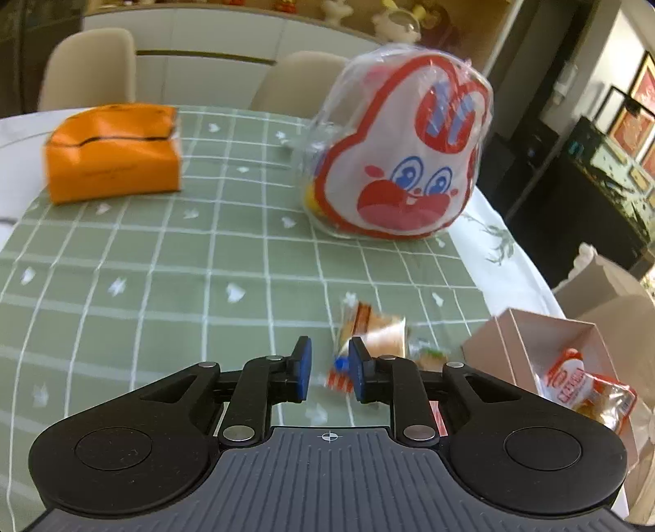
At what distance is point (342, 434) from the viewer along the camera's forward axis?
0.200 ft

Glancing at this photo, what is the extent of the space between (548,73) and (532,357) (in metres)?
3.053

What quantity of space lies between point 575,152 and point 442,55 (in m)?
2.128

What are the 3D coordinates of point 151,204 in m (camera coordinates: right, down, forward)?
(-0.180, -0.067, 0.271)

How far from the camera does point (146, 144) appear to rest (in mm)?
247

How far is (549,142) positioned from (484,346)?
2.236 m

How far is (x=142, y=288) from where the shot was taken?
210 mm

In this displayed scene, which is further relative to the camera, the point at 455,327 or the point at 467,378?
the point at 455,327

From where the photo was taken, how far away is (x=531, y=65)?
6.192 feet

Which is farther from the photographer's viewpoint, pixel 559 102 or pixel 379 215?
pixel 559 102

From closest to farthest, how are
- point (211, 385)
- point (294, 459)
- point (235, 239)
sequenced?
point (294, 459)
point (211, 385)
point (235, 239)

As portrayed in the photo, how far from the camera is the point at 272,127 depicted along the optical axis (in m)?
0.423

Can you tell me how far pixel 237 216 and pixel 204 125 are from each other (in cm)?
19.9

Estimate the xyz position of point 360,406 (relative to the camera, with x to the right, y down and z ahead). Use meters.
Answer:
(0.024, 0.099, 0.205)

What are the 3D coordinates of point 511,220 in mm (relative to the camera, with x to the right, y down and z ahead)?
(1428, -386, 2050)

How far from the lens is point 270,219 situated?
309mm

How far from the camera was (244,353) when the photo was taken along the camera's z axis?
206 millimetres

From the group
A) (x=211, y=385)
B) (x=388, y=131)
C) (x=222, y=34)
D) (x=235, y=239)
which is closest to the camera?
(x=211, y=385)

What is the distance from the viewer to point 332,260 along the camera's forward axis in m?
0.298

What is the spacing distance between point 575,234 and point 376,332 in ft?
6.880

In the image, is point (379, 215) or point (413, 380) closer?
point (413, 380)

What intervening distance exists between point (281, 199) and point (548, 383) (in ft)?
1.193

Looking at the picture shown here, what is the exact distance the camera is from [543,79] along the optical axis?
6.080 feet
